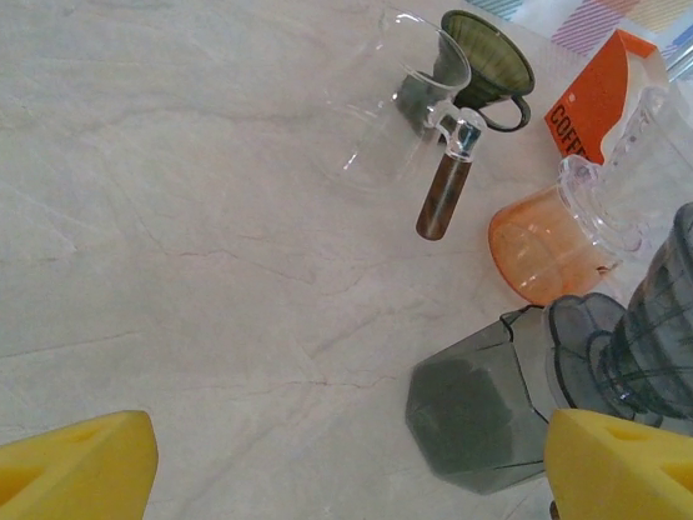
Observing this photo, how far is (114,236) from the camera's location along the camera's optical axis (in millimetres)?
279

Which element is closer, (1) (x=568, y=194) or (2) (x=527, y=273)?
(1) (x=568, y=194)

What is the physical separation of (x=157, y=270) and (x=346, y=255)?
13.0 centimetres

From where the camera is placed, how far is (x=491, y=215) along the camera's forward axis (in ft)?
1.51

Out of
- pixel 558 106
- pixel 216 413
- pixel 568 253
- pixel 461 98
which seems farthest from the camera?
pixel 558 106

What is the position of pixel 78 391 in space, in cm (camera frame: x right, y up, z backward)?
(-12.8, -6.3, -23.2)

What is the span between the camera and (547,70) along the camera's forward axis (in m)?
0.71

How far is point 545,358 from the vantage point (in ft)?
0.78

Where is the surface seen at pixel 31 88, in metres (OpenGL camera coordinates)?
(-0.197, 0.107, -0.301)

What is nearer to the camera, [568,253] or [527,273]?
[568,253]

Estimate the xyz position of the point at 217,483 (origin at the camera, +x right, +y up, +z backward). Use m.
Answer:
(-0.063, -0.110, -0.241)

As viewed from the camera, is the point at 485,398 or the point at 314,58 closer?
the point at 485,398

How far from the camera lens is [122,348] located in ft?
0.83

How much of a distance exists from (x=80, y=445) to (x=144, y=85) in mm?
325

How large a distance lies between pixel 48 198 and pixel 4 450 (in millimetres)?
238

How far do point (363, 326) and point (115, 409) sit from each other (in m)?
0.16

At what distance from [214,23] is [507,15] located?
0.50 meters

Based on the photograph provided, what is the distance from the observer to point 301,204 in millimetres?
357

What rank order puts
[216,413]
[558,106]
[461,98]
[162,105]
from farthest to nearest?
[558,106]
[461,98]
[162,105]
[216,413]

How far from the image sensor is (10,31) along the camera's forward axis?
31.4 centimetres

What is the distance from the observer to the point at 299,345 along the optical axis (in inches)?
11.79

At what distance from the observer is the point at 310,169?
1.244ft

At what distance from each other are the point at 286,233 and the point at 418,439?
159 mm
